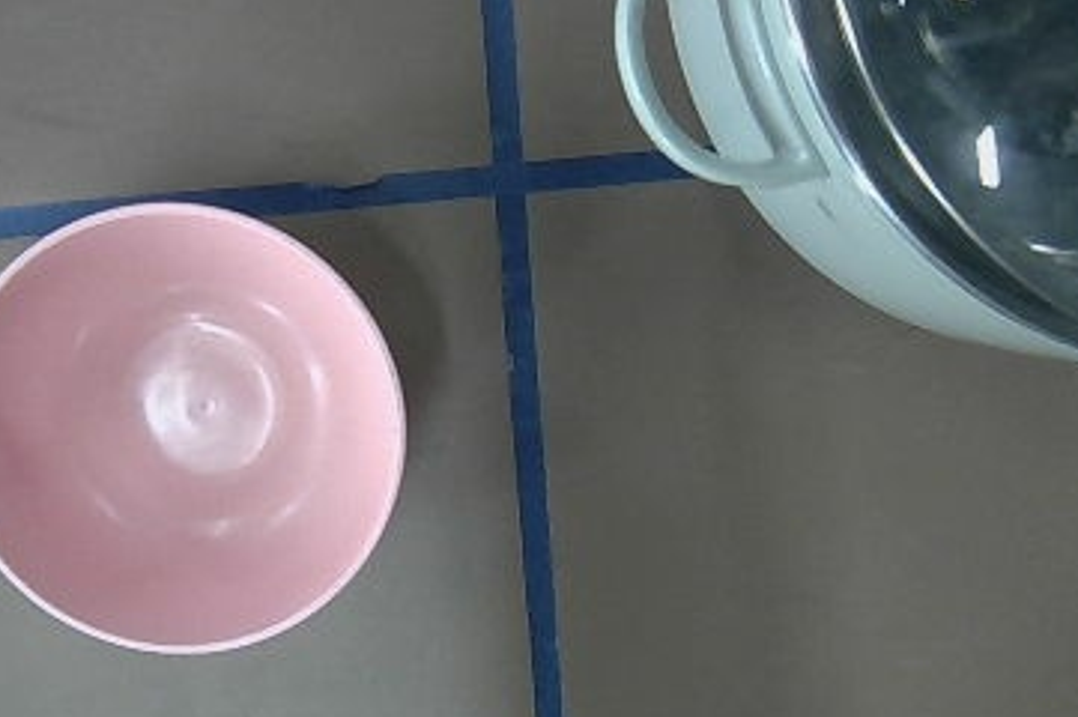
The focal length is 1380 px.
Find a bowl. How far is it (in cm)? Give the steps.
Pixel: (177, 425)
Endpoints: (174, 204), (174, 652)
Apparent size = 652 − 204 = 448 px
True size ≈ 13.3 cm
Distance = focal length × true size / apparent size = 1380 × 13.3 / 448 = 41.0 cm
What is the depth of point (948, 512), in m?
0.475
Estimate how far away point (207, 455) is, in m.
0.453
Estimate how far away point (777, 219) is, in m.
0.390
